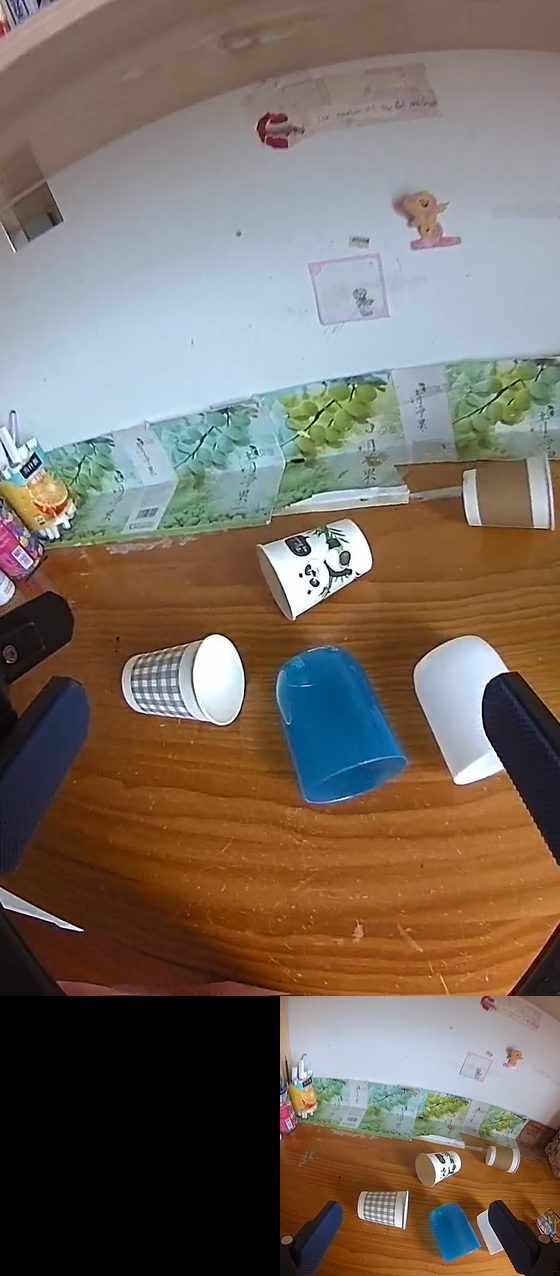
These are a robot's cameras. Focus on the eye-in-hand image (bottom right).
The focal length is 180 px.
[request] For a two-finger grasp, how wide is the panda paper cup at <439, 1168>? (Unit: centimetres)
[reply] Approx. 6.2 centimetres.
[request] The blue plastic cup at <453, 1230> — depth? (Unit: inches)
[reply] Approx. 10.8 inches.
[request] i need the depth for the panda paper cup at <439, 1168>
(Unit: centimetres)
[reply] Approx. 35.1 centimetres.
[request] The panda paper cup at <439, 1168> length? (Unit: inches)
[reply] Approx. 4.1 inches.
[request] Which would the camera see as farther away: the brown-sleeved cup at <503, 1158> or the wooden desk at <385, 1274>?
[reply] The brown-sleeved cup.
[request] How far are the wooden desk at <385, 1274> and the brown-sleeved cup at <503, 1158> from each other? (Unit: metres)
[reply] Approx. 0.379 metres.
